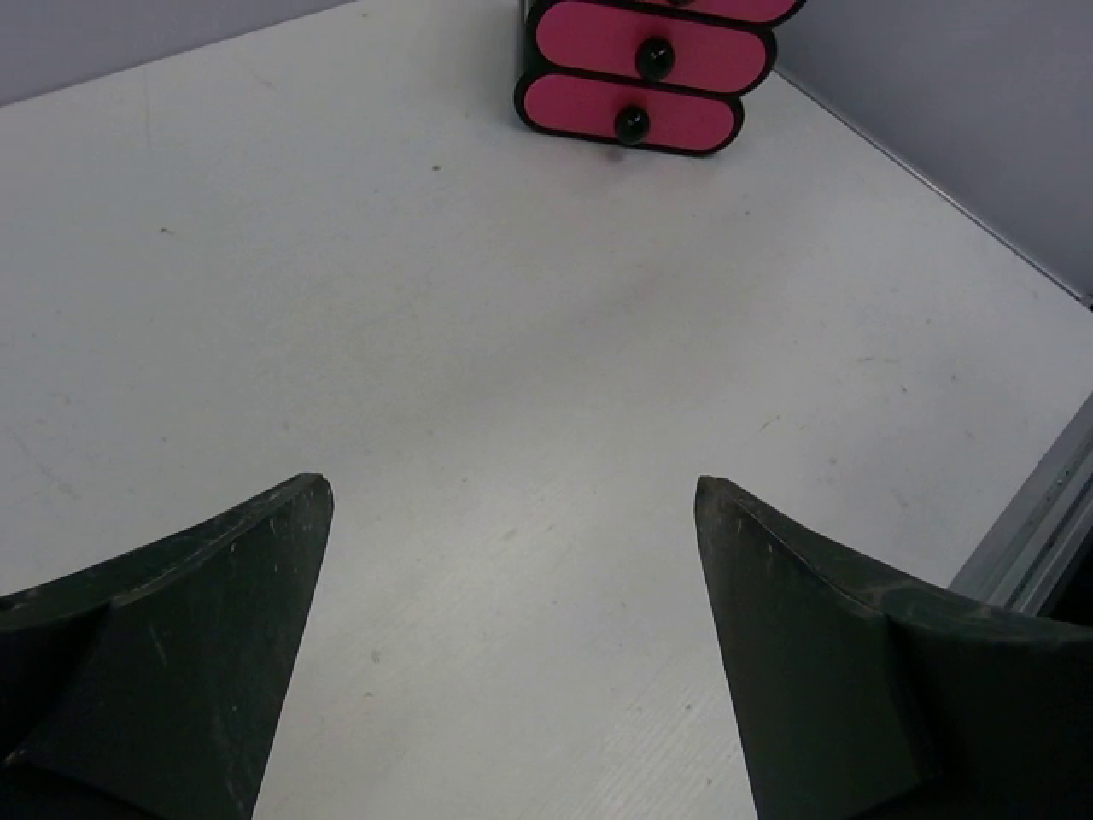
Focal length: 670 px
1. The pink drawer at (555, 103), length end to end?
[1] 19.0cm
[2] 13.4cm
[1]
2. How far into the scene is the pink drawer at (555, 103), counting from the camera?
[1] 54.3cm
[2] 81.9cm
[1]
